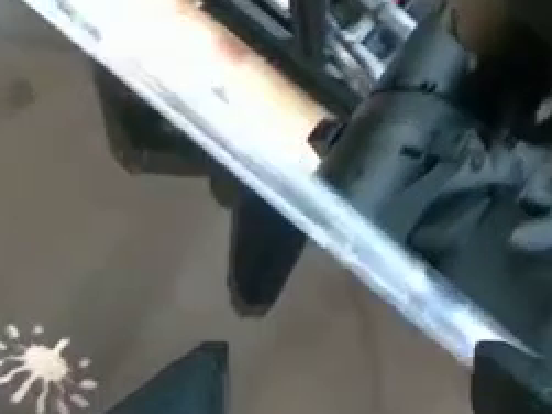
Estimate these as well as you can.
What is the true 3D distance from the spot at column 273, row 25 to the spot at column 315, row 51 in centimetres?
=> 3.4
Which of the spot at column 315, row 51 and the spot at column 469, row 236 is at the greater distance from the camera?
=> spot at column 315, row 51
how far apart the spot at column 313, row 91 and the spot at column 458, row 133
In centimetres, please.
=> 32.1
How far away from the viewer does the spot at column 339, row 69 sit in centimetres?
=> 52.6
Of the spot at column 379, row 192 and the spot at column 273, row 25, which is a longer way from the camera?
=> spot at column 273, row 25
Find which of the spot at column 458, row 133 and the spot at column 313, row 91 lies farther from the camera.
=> spot at column 313, row 91
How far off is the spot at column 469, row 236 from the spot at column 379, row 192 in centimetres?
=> 2.7
